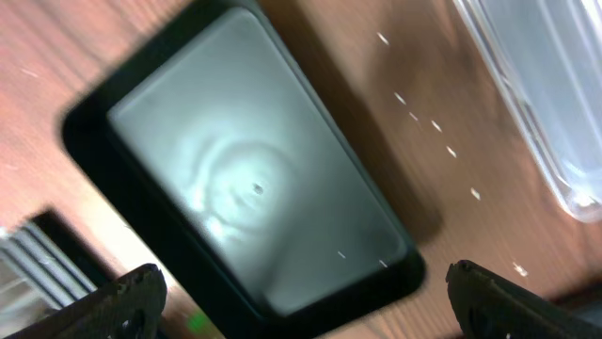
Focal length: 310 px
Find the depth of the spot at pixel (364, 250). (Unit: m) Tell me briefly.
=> That's 0.277 m.
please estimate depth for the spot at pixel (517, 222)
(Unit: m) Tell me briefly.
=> Its depth is about 0.258 m.
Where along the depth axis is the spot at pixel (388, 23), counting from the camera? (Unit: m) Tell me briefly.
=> 0.224 m from the camera.
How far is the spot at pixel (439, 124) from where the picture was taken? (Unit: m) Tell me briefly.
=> The spot at pixel (439, 124) sits about 0.242 m away.
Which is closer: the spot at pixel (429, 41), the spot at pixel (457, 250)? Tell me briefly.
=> The spot at pixel (429, 41) sits closer.
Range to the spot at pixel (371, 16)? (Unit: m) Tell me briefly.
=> It's about 0.224 m away.
